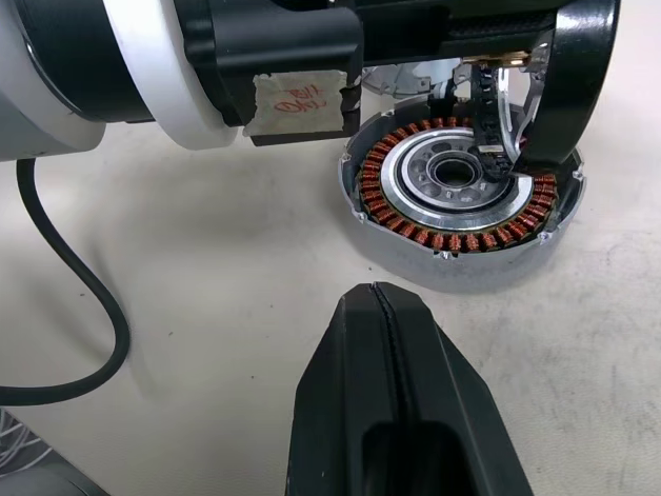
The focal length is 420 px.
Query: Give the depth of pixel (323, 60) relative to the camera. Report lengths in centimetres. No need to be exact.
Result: 8 centimetres
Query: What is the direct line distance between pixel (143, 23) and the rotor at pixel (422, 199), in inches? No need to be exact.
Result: 4 inches
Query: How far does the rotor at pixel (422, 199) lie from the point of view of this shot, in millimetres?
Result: 163 millimetres
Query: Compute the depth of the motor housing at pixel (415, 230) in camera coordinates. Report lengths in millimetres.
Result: 159 millimetres
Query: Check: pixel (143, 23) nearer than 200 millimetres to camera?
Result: Yep
